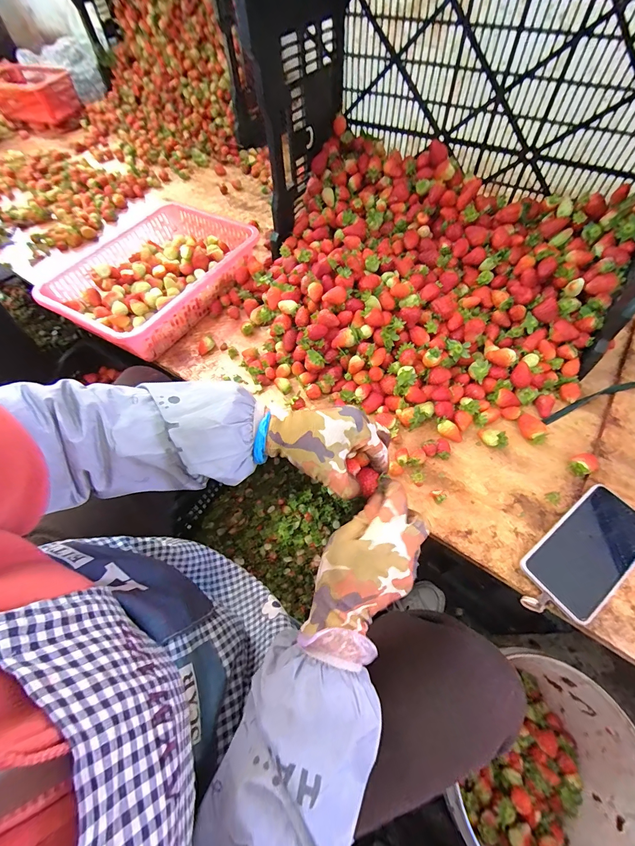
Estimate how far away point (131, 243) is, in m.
0.62
